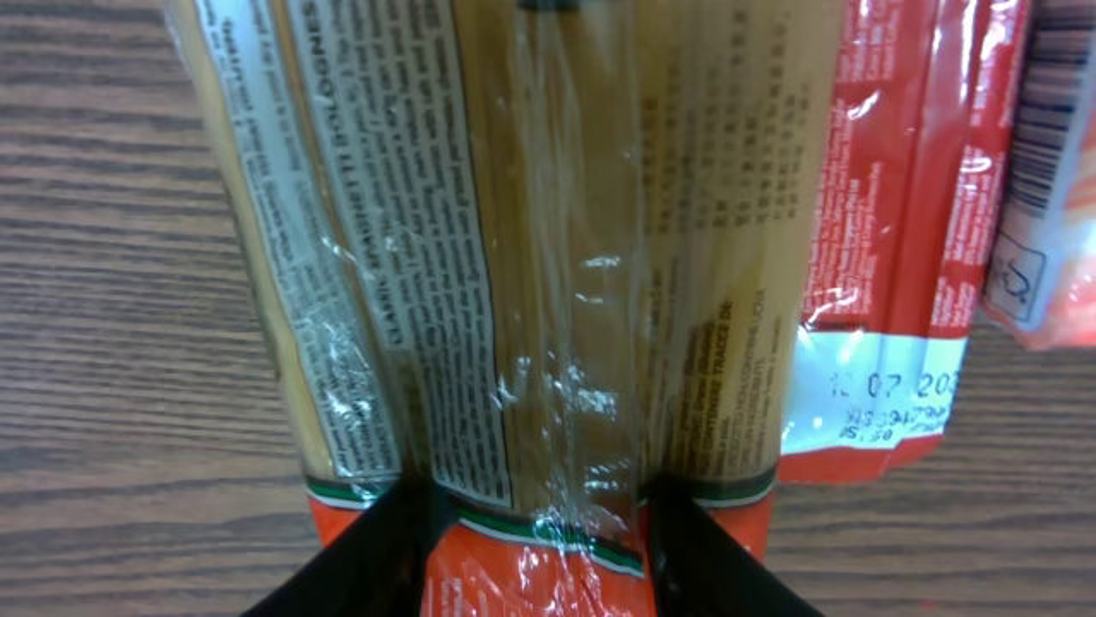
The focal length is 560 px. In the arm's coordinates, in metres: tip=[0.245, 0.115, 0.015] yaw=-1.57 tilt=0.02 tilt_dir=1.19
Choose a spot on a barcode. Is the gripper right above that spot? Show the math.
Barcode: pixel (1040, 122)
Spot straight below the gripper: (542, 510)
Offset right in the picture: about 0.066 m
Offset up in the picture: about 0.063 m
Picture right, in the arm's axes = (cos(yaw), sin(yaw)) = (cos(-1.57), sin(-1.57)) = (0.001, -1.000)
Picture up, in the arm's axes = (-sin(yaw), cos(yaw)) = (1.000, 0.001)
Move = offset right * picture right + offset up * picture up = 0.066 * (0.001, -1.000) + 0.063 * (1.000, 0.001) = (0.063, -0.066) m
Target = tip + move = (0.245, 0.115) + (0.063, -0.066) = (0.308, 0.049) m
Distance to move = sqrt(0.063^2 + (-0.066)^2) = 0.091 m
Lined up (within 0.02 m)? 0.091 >= 0.02, so no
